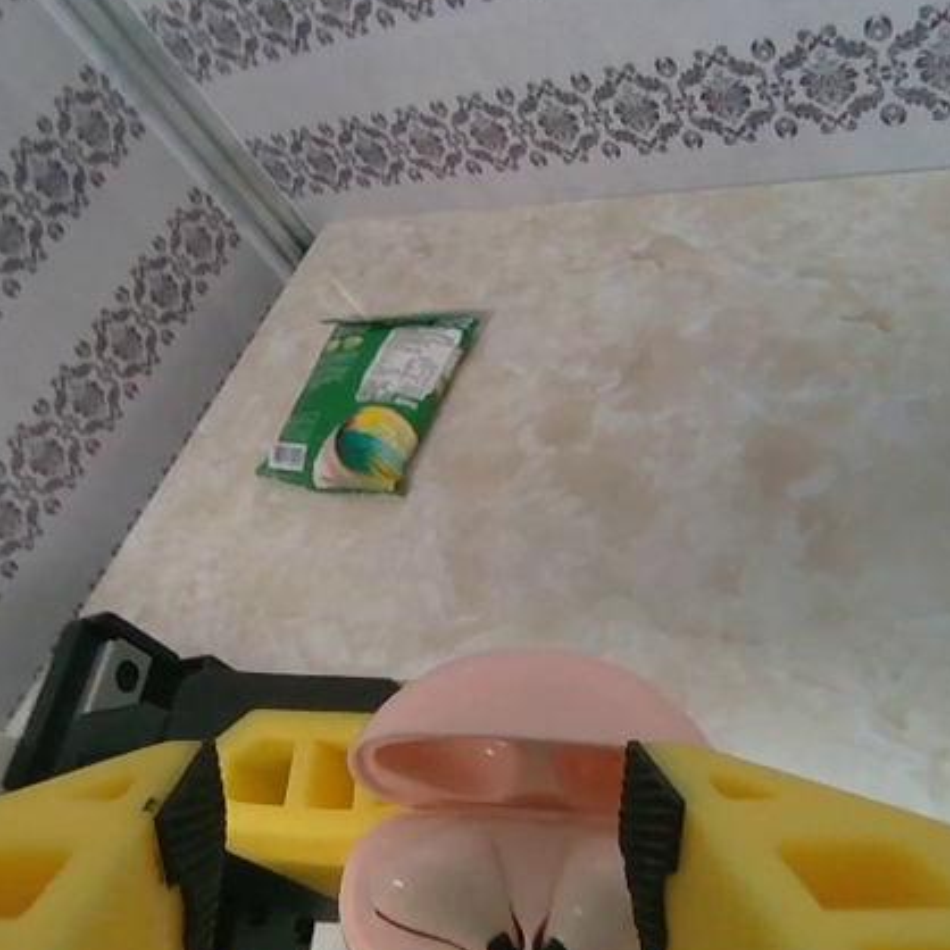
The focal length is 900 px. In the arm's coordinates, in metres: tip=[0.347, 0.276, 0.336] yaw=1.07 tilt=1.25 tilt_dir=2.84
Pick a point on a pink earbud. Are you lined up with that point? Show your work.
Pink earbud: pixel (442, 892)
Going straight down, the gripper lands at: (529, 855)
Gap right in the picture ≈ -0.011 m
Gap up in the picture ≈ -0.003 m
Picture right, in the arm's axes = (cos(yaw), sin(yaw)) = (cos(1.07), sin(1.07)) = (0.480, 0.877)
Picture up, in the arm's axes = (-sin(yaw), cos(yaw)) = (-0.877, 0.480)
Move = gap right × picture right + gap up × picture up = -0.011 × (0.480, 0.877) + (-0.003) × (-0.877, 0.480) = (-0.003, -0.011) m
Target = tip + move = (0.347, 0.276) + (-0.003, -0.011) = (0.344, 0.265) m
Distance to move = √((-0.003)² + (-0.011)²) = 0.011 m
Lined up (within 0.02 m)? 0.011 < 0.02, so yes
